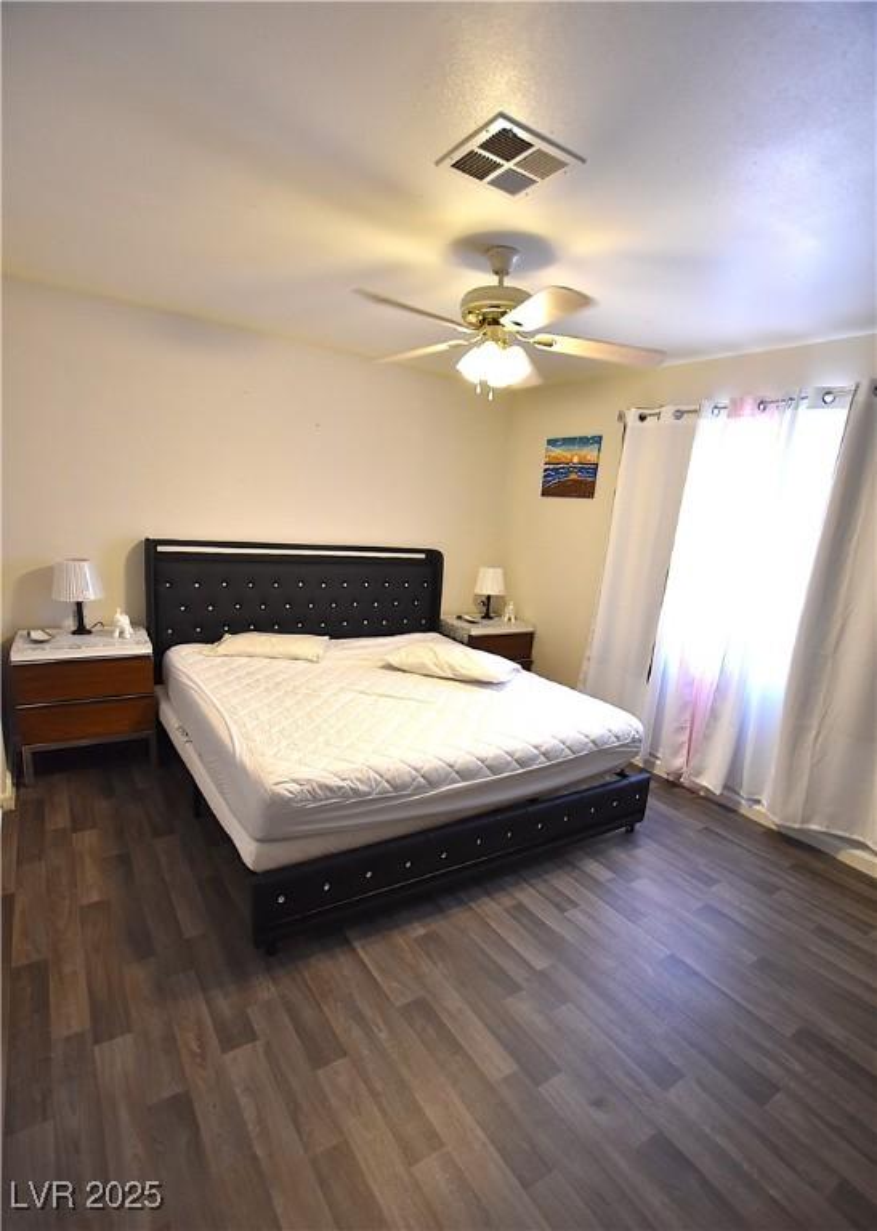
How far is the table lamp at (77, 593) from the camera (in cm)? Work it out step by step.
Endpoints: (77, 559), (77, 636)
Physical size ≈ 39.4 cm
Size in pixels = 636 − 559 = 77 px
Focal length ≈ 570 px
Depth = focal length × physical size / size in pixels = 570 × 39.4 / 77 = 291.7 cm
